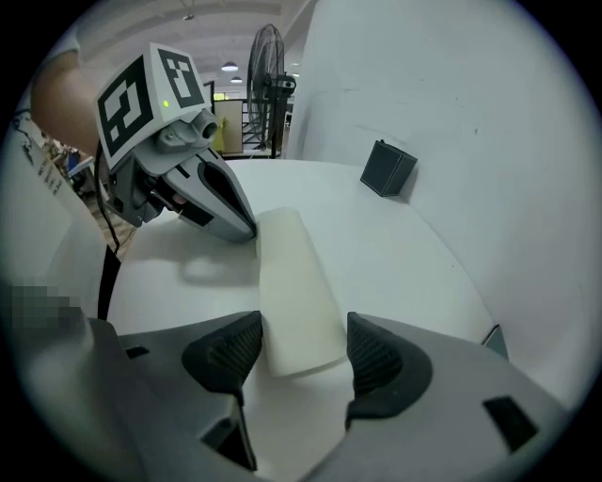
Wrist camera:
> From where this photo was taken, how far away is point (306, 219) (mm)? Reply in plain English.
It's 228mm away.
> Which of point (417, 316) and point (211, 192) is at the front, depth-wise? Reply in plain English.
Point (211, 192) is nearer the lens.
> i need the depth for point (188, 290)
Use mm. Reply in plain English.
125mm, roughly.
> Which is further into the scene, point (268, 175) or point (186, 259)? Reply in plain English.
It's point (268, 175).
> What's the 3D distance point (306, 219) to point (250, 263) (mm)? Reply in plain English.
I get 113mm.
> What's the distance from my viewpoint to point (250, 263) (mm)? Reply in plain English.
Close to 161mm.
